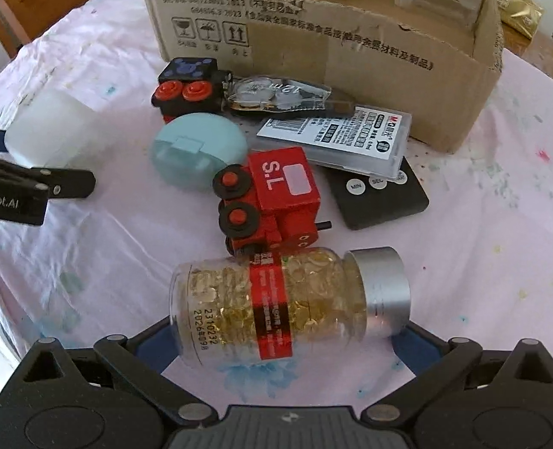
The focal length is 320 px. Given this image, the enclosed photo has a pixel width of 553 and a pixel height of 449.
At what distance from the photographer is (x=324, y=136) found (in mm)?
171

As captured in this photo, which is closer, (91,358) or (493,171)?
(91,358)

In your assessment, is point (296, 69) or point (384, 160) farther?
point (296, 69)

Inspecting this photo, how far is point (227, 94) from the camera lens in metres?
0.20

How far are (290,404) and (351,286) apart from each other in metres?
0.07

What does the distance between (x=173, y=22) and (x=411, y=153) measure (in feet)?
0.66

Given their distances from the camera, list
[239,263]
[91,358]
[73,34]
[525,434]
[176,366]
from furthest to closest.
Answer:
[73,34], [176,366], [239,263], [91,358], [525,434]

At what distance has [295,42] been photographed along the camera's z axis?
0.17 meters

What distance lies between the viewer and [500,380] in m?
0.06

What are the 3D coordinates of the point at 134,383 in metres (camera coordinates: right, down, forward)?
(-0.033, 0.036, 0.062)

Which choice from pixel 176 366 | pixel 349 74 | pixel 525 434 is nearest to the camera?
pixel 525 434

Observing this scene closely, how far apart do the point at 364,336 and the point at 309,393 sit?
4.9cm

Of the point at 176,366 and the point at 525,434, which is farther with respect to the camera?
the point at 176,366

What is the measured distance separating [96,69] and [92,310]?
9.49 inches

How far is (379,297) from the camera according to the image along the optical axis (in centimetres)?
10.4

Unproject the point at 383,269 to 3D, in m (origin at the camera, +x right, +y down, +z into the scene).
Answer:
(0.038, 0.016, 0.109)

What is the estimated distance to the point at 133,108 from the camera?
0.728ft

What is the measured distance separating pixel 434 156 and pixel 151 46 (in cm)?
27.3

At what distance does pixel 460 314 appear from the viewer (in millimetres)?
146

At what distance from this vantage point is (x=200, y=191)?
0.18 m

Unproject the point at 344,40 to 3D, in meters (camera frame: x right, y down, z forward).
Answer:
(0.037, -0.106, 0.158)

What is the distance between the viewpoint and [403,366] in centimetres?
13.6

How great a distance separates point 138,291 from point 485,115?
0.933ft
